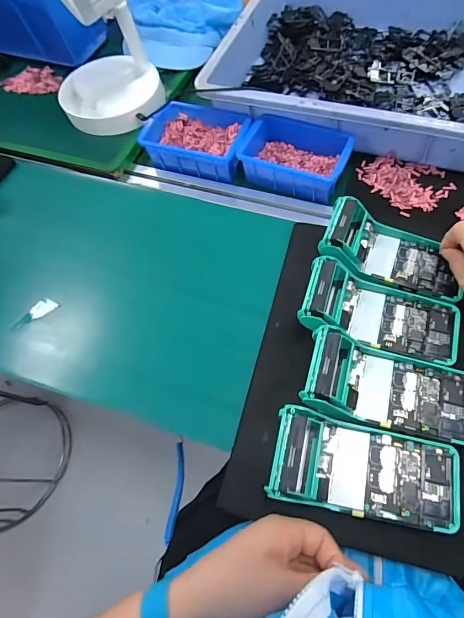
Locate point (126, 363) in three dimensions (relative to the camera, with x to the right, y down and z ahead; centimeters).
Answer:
(-30.0, 15.9, 117.3)

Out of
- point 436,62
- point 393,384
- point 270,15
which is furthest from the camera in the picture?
point 270,15

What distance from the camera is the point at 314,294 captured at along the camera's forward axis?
0.368 m

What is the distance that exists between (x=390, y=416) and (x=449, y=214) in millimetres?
285

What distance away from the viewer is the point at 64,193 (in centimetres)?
75.6

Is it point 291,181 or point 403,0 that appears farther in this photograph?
point 403,0

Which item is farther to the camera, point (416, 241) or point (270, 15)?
point (270, 15)

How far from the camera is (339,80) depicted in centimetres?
56.3

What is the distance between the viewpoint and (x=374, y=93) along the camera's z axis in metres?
0.551

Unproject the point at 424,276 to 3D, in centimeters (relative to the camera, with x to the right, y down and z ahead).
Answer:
(23.1, -3.9, 40.9)

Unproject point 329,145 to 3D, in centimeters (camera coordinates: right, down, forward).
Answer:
(14.7, -24.0, 51.9)

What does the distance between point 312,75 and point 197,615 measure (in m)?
0.679

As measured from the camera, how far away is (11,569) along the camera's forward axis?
116.7 cm

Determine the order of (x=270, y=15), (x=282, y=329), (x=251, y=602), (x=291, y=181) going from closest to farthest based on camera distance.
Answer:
1. (x=251, y=602)
2. (x=282, y=329)
3. (x=291, y=181)
4. (x=270, y=15)

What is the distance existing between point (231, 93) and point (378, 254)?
304 millimetres

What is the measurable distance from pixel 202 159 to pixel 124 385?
2.780ft

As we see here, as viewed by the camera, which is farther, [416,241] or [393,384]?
[416,241]

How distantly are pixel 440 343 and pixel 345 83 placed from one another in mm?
445

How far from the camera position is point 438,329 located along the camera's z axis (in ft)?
1.247

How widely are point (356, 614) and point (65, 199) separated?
0.780 meters

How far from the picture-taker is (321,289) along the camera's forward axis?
1.207 ft

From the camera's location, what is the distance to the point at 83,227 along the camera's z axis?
848 millimetres

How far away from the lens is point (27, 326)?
915mm
